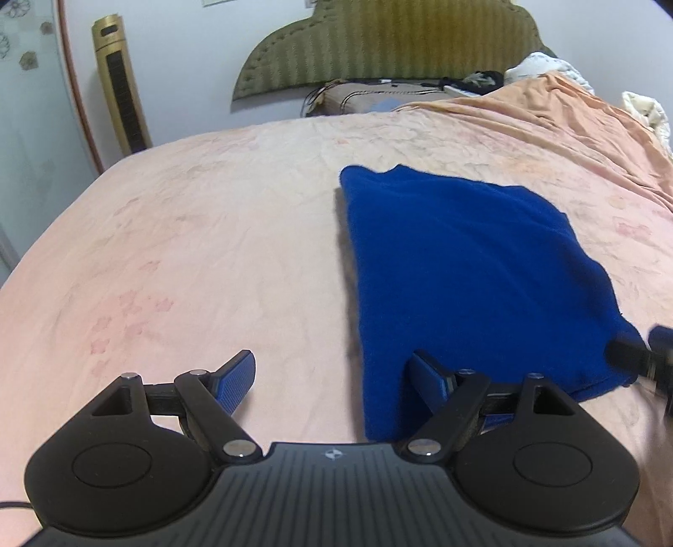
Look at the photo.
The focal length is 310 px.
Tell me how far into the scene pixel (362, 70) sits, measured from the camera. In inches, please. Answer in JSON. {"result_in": 48.2}
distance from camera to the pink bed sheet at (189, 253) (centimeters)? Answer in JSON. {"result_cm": 29.4}
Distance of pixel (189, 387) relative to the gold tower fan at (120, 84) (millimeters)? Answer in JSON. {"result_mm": 1286}
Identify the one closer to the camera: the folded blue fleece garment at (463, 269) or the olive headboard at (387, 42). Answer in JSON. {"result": "folded blue fleece garment"}
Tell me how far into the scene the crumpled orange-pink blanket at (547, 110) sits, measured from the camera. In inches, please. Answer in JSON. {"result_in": 21.5}
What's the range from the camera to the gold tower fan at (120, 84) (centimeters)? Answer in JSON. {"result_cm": 79.4}
